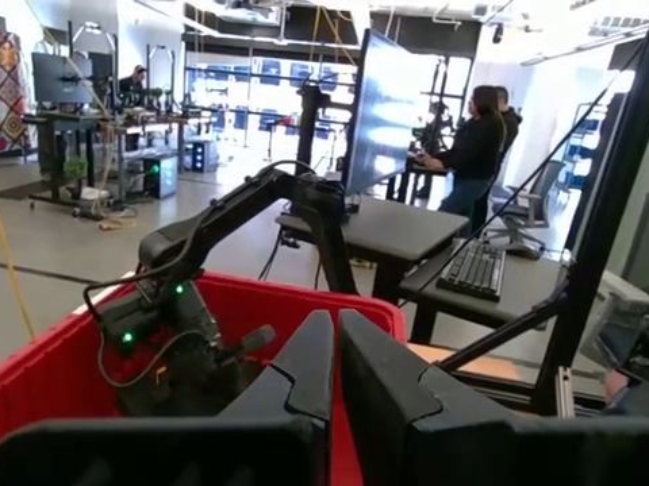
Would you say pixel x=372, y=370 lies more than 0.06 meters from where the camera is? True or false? true
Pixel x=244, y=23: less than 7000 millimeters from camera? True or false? true
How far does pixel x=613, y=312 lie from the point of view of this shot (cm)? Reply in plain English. Seen from the camera, pixel x=613, y=312 lies at a depth of 178.5 centimeters.
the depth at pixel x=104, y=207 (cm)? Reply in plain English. From the viewpoint of this photo, pixel x=104, y=207 is 406.4 centimeters away.
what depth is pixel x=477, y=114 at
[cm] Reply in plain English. Looking through the camera, pixel x=477, y=114 is about 355.5 centimeters away.
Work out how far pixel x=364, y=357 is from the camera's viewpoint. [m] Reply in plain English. From the lens, pixel x=364, y=357 is about 0.081 meters away.
